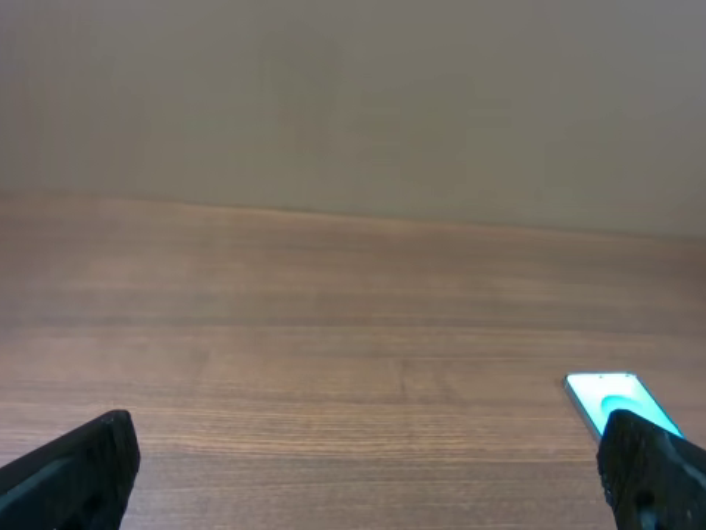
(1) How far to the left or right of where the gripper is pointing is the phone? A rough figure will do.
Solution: Right 0.19m
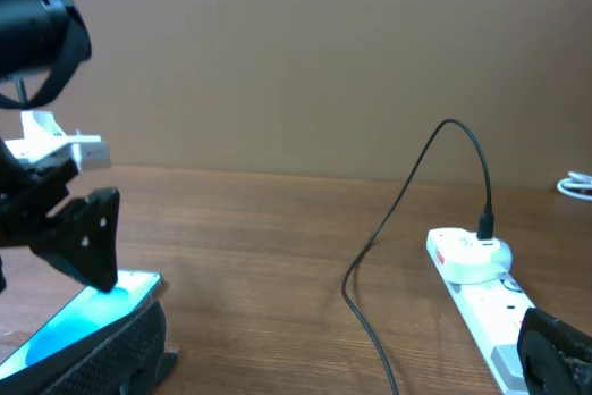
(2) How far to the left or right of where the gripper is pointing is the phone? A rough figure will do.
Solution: Left 0.23m
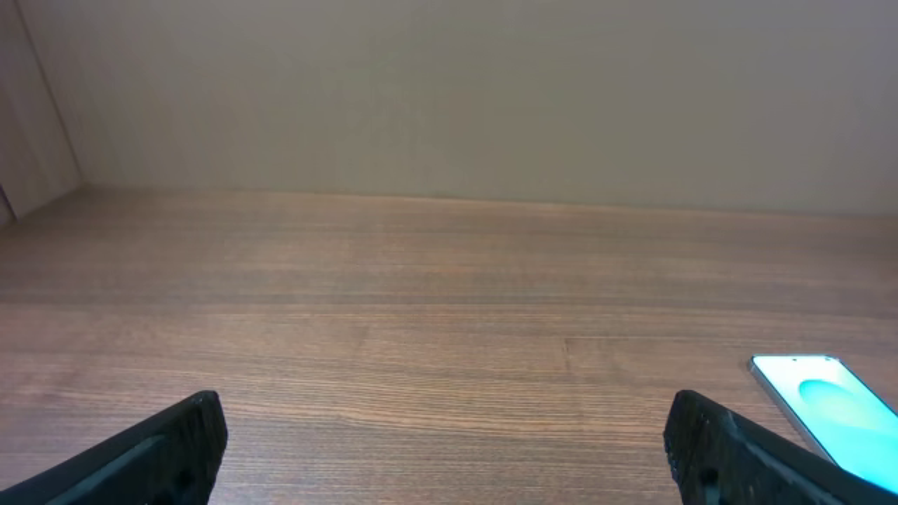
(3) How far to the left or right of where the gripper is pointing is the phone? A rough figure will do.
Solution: Right 0.26m
